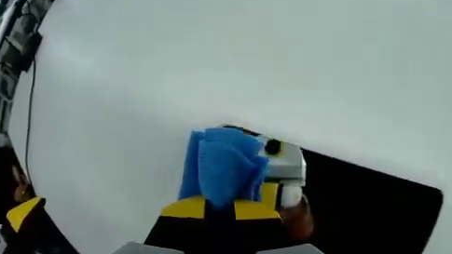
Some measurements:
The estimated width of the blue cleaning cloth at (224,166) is 4.8 cm.
